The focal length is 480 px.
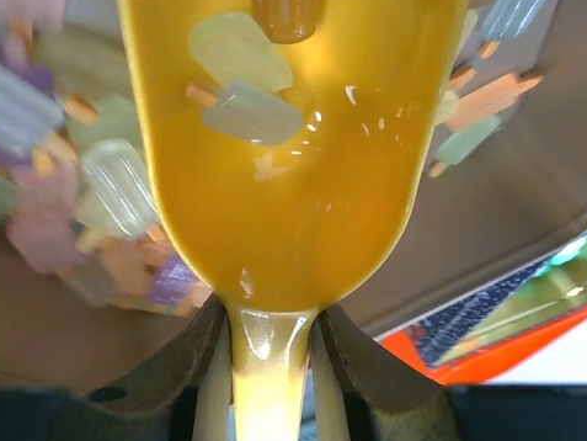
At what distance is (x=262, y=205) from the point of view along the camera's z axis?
0.139 meters

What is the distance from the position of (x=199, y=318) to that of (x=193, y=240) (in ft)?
0.064

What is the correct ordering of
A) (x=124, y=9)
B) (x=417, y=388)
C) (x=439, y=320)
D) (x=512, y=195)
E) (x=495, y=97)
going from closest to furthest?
(x=417, y=388), (x=124, y=9), (x=495, y=97), (x=512, y=195), (x=439, y=320)

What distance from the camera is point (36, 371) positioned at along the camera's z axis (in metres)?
0.169

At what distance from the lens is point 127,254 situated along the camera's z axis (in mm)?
183

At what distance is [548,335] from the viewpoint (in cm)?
49.4

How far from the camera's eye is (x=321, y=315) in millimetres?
120

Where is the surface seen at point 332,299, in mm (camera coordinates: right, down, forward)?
(10, 20, 120)

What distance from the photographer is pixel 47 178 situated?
0.454ft

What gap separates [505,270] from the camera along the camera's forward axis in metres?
0.203

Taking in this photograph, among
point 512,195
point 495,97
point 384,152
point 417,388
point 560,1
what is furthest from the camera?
point 512,195

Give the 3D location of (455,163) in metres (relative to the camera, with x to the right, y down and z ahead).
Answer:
(0.075, -0.026, 0.225)

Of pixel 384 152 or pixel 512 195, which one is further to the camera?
pixel 512 195

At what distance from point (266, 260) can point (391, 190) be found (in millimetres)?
37

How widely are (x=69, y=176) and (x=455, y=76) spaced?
0.135 m

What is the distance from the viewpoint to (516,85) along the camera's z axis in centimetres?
19.2

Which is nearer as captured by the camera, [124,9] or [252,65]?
[124,9]

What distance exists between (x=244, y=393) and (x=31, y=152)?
88 mm

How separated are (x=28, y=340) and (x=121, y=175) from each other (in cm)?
7.7

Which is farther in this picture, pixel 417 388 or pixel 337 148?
pixel 337 148

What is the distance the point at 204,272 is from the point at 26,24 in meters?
0.068

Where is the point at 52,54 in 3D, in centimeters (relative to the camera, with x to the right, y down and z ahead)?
(-5.6, -3.9, 11.1)

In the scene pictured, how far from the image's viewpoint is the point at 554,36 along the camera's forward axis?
0.579ft
